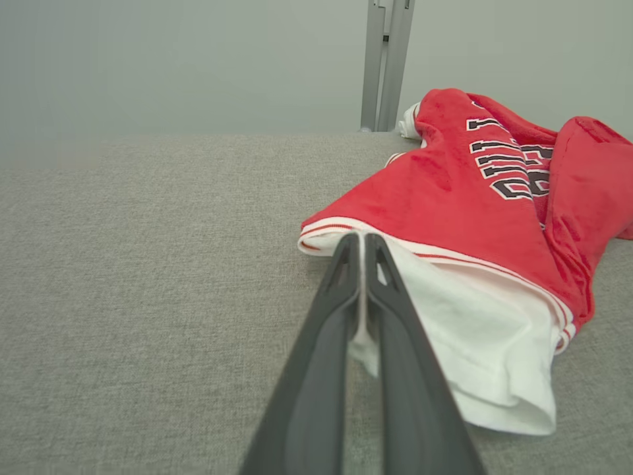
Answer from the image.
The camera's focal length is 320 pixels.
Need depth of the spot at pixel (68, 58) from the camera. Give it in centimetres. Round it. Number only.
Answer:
58
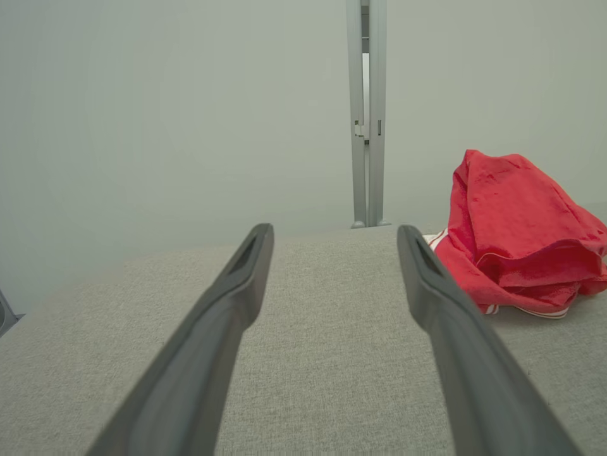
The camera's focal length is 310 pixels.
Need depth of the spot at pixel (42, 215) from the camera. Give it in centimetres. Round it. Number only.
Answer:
77
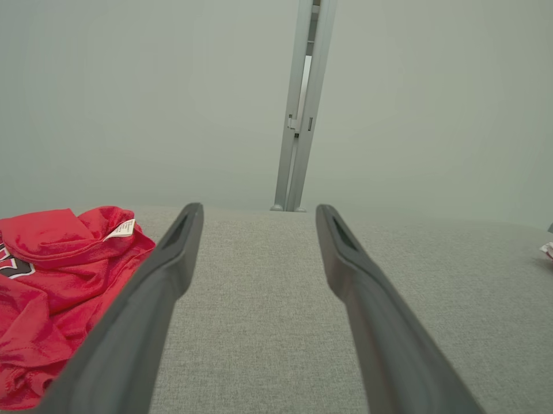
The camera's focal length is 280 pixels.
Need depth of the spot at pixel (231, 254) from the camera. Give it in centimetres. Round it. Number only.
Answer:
36
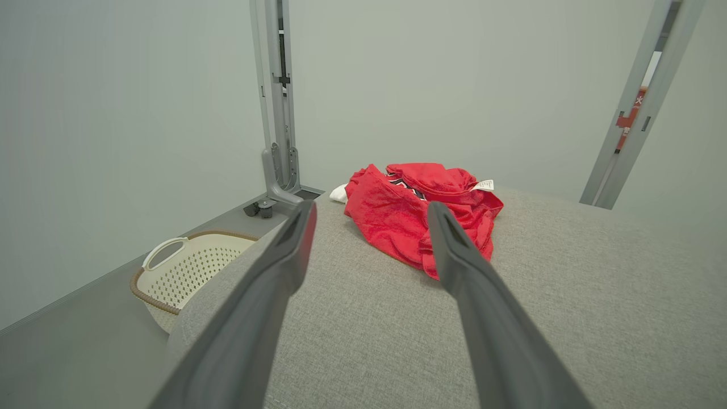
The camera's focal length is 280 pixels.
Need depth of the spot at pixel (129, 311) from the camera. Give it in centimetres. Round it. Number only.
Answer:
65
